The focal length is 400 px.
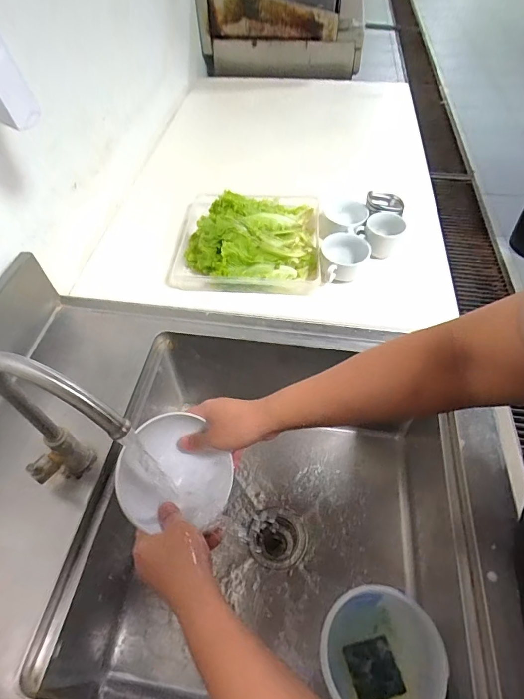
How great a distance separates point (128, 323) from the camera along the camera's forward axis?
72.8 centimetres

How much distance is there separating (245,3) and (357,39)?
0.571 m

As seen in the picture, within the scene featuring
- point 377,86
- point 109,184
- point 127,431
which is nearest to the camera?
point 127,431

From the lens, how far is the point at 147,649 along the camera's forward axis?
2.191 ft

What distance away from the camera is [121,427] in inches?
13.49

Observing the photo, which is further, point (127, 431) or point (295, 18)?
point (295, 18)

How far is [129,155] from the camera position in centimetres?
107.8

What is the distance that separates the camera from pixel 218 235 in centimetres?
85.0

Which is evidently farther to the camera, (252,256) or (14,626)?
(252,256)

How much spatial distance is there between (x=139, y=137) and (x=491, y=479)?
119.3 cm

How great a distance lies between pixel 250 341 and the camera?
2.306 feet

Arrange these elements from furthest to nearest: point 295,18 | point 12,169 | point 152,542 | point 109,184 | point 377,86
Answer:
point 295,18
point 377,86
point 109,184
point 12,169
point 152,542

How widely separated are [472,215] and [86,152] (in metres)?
2.405

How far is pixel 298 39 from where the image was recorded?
179.5 cm

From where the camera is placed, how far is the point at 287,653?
0.652 m

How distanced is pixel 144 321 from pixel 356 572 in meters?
0.604

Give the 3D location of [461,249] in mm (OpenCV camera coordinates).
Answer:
(1091, -548, 2161)

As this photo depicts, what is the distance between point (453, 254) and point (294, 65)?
124.6 centimetres

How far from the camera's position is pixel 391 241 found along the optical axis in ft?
2.770

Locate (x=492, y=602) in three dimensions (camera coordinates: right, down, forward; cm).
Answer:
(26.5, 29.1, 45.4)

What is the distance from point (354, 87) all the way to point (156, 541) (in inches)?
67.67

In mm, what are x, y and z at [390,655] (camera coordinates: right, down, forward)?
(192, 459, 594)

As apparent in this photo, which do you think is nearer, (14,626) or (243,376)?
(14,626)
